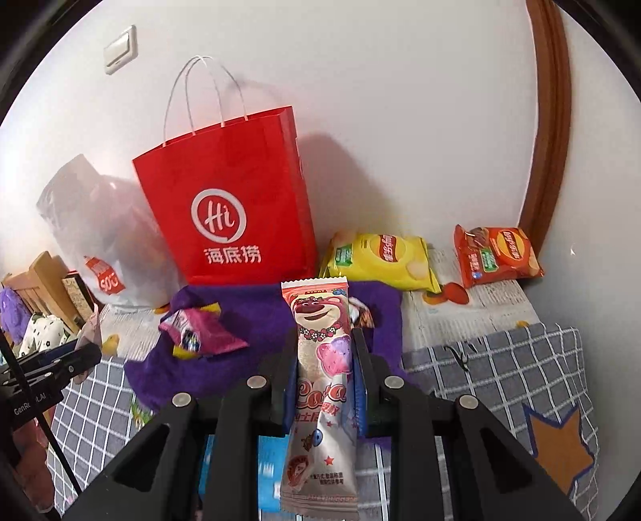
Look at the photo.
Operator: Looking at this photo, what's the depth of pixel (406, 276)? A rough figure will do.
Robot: 14 inches
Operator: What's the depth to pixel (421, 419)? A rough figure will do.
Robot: 2 inches
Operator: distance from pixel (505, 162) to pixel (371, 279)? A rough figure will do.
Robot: 14 inches
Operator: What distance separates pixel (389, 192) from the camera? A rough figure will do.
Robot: 16 inches
